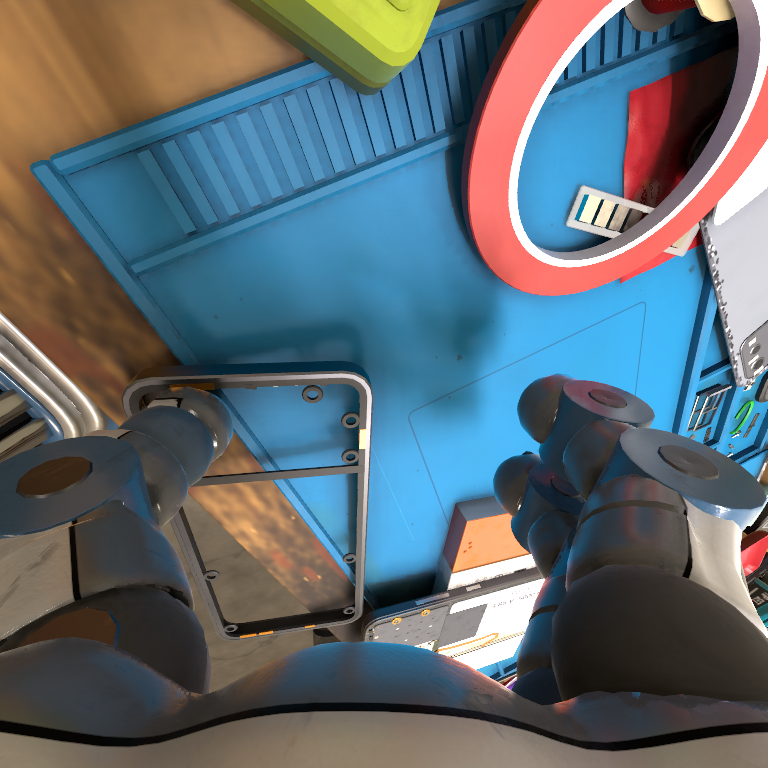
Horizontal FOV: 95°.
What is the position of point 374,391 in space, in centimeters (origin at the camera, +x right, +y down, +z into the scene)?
(-0.4, 0.3, 13.7)

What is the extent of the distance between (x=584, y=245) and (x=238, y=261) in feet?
0.407

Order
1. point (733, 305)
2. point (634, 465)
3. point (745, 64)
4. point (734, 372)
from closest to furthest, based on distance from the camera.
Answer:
point (634, 465) < point (745, 64) < point (733, 305) < point (734, 372)

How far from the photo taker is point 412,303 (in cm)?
12.4

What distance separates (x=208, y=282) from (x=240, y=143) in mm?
37

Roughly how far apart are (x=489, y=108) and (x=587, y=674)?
11.1 cm

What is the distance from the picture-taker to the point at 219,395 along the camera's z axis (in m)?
0.118

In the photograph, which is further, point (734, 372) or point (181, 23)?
point (734, 372)

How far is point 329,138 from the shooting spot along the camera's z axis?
9.3 centimetres

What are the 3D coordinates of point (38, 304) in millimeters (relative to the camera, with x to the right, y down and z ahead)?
(-93, -21, 95)

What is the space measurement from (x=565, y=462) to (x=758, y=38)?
11.6 cm

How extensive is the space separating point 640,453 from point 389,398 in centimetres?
8.7

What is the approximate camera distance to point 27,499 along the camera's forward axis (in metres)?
0.062

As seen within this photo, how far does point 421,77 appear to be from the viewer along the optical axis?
94 mm

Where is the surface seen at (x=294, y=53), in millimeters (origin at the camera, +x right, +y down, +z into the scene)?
(-22, -81, 86)

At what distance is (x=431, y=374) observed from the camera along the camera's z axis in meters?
0.142

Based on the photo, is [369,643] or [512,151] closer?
[369,643]

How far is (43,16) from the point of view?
0.237ft

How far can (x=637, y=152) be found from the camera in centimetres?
12.1

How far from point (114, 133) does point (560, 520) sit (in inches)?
5.67

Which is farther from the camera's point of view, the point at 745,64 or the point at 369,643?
the point at 745,64

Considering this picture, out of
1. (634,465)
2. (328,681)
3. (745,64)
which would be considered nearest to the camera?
(328,681)

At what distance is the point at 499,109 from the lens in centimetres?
8.7
